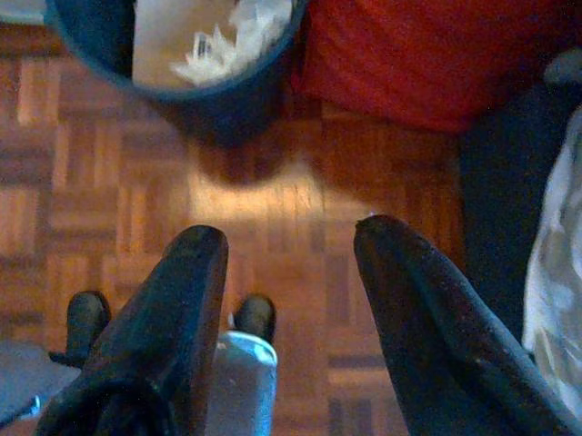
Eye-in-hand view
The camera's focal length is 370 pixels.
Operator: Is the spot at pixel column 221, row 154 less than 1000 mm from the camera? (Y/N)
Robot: Y
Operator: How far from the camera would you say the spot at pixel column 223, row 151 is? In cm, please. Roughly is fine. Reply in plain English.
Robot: Along the camera's viewing axis, the spot at pixel column 223, row 151 is 66 cm out.
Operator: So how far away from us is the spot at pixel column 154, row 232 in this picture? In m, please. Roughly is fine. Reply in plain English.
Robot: The depth of the spot at pixel column 154, row 232 is 0.65 m.
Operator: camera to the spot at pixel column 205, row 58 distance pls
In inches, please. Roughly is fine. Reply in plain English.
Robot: The z-distance from the camera to the spot at pixel column 205, row 58 is 20 in.
